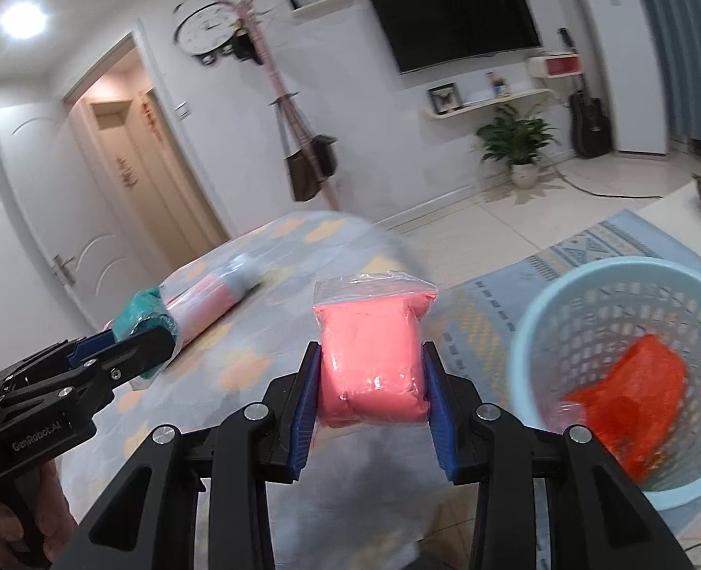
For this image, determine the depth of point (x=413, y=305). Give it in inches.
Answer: Approximately 4.3 in.
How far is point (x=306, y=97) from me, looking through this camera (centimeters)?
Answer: Point (x=306, y=97) sits about 148.8 cm away.
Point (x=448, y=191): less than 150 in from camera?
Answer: Yes
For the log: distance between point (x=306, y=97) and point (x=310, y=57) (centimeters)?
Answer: Approximately 24.1 cm.
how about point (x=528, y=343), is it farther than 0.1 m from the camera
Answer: Yes
